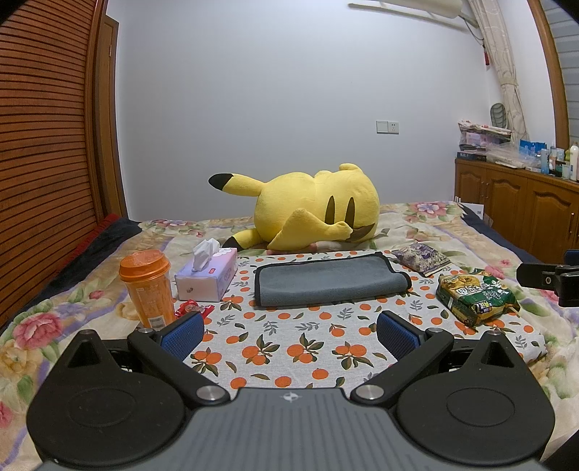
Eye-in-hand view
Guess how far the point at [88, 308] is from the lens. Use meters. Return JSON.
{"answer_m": 0.438}
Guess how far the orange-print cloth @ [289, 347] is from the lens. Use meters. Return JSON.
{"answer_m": 0.369}
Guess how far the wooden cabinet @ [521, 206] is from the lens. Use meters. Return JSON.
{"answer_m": 1.088}
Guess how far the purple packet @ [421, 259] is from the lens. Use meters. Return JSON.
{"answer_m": 0.570}
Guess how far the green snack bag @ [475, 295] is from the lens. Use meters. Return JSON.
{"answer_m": 0.383}
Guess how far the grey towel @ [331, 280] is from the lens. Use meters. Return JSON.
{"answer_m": 0.534}
